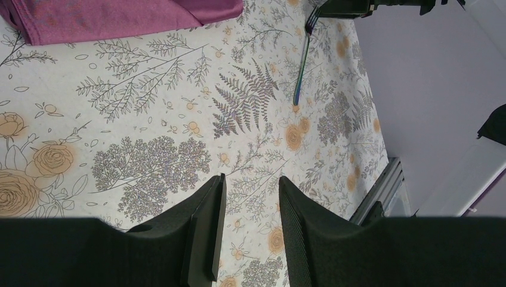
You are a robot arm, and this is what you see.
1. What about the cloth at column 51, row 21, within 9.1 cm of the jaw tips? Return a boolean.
false
